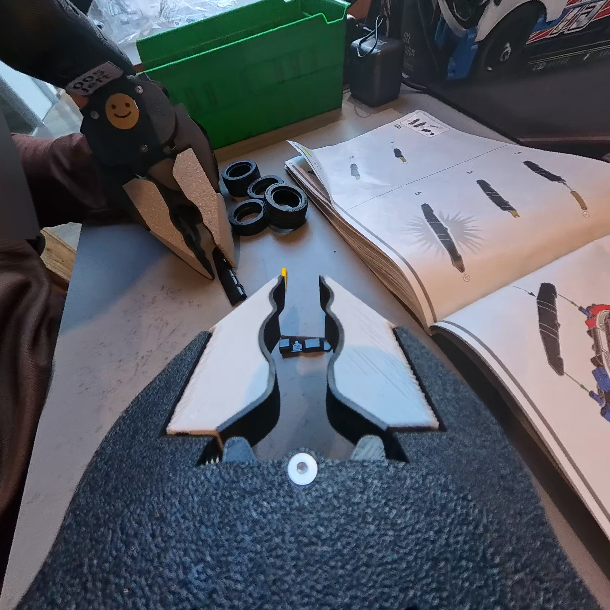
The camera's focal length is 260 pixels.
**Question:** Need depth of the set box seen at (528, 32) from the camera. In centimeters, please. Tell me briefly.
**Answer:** 23.2 centimeters or so.

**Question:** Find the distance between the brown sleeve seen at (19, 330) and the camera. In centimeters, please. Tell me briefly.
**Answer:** Roughly 21.3 centimeters.

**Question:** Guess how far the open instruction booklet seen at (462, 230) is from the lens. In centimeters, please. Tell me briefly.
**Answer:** 18.2 centimeters or so.

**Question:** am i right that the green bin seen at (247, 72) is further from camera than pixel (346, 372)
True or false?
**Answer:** true

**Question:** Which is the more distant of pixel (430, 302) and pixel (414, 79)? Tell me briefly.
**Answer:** That would be pixel (414, 79).

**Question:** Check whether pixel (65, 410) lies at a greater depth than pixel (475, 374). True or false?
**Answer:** true

